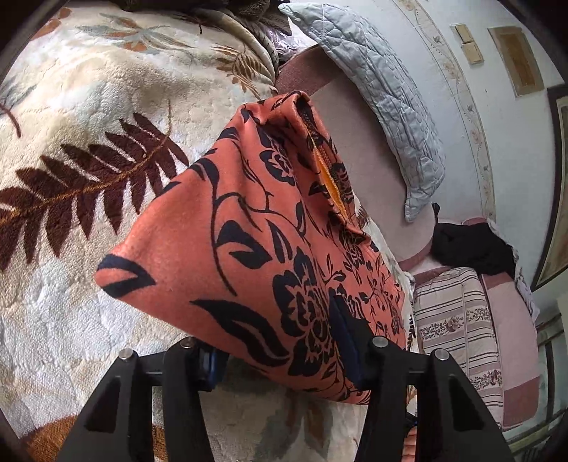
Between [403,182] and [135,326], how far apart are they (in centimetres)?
62.3

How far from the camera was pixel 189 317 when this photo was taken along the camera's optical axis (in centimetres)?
6.4

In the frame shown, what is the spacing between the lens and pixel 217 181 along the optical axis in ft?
0.314

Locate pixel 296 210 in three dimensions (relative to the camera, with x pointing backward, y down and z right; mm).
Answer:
(-154, -24, 9)

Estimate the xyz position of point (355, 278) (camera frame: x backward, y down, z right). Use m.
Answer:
(-0.253, 0.042, 0.088)

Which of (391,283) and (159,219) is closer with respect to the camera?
(159,219)

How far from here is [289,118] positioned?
155 millimetres

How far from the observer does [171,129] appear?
137 millimetres

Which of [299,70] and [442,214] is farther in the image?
[442,214]

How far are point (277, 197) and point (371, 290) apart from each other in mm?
220

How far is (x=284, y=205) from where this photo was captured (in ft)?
0.462

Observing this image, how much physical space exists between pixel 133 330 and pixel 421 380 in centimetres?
13.0

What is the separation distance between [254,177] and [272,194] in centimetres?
1.5

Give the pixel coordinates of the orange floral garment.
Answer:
(256, 256)

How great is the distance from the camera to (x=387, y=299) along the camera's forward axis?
1.105 ft

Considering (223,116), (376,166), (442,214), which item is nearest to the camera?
(223,116)

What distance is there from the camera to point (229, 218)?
90mm

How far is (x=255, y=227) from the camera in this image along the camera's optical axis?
10.1cm
